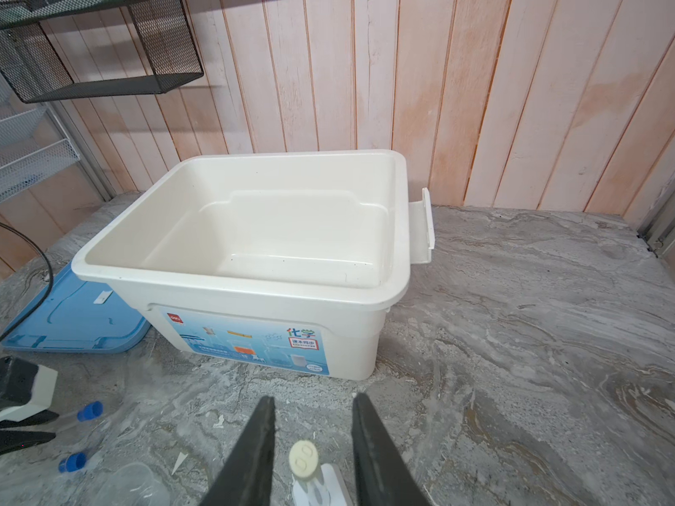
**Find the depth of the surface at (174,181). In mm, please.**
379 millimetres

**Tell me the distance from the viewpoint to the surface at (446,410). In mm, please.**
313 millimetres

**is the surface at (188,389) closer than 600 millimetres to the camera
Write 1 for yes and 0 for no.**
1

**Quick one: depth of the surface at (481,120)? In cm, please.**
47.2 centimetres

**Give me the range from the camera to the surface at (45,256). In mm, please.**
553 millimetres

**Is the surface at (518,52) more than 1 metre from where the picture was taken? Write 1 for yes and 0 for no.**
0

